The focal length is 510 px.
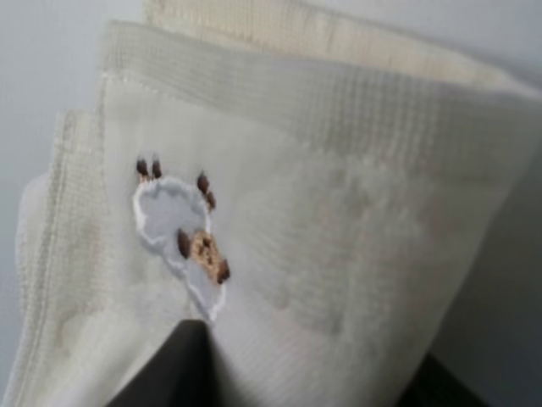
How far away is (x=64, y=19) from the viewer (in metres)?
0.181

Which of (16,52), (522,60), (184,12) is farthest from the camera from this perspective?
(16,52)

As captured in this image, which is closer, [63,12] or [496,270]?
[496,270]

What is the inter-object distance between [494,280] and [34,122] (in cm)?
17.3

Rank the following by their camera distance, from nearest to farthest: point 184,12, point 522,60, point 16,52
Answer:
point 522,60 → point 184,12 → point 16,52

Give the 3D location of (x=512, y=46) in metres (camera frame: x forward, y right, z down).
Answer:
(0.102, 0.047, -0.031)

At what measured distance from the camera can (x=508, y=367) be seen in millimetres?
111

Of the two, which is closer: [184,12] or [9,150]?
[184,12]

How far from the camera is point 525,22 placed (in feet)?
0.329

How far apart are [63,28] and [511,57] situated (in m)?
0.148

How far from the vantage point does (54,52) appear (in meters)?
0.188

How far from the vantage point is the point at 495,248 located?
4.26 inches

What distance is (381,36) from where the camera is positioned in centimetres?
11.6

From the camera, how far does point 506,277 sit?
10.8cm

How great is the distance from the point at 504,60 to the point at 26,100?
0.174 meters

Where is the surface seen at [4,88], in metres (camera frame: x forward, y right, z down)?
(0.211, -0.109, -0.047)

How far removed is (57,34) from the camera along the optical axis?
0.607 ft

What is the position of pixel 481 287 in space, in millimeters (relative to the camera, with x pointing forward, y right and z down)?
(111, 45, 17)

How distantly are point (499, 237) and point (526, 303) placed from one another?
15mm

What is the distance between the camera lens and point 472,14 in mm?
105

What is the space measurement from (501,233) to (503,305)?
0.016 m

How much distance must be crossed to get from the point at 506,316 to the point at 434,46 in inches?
2.32

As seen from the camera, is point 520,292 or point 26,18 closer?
point 520,292
